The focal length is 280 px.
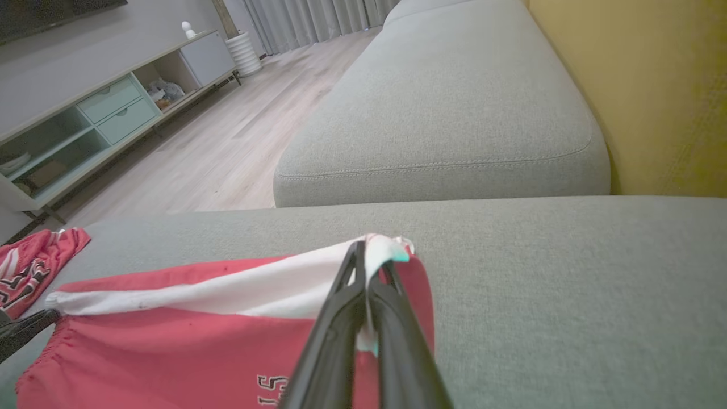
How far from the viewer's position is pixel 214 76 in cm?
242.3

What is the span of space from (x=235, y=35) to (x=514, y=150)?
3386mm

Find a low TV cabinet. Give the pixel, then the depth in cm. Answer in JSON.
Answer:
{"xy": [85, 124], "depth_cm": 164.6}

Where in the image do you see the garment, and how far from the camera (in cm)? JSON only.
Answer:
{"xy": [187, 341], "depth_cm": 18.1}

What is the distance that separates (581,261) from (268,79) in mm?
2959

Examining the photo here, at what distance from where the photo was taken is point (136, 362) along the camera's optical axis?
7.54 inches

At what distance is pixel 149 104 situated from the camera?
6.374 feet

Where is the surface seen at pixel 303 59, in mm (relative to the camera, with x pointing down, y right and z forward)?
(-1664, -600, 2757)

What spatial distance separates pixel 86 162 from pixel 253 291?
2.279 metres

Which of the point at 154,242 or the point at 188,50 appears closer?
the point at 154,242

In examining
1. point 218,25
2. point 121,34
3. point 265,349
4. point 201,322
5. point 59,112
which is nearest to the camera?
point 265,349

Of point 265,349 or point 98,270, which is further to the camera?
point 98,270

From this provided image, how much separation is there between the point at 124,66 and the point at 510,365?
9.904 feet

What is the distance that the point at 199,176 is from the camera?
4.777 feet

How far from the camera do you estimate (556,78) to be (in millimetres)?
476

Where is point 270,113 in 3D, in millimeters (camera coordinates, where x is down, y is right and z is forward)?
(-769, -633, 1880)

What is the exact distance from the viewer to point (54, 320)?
222mm

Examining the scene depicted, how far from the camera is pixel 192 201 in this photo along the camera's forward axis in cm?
128.1

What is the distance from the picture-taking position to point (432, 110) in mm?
471
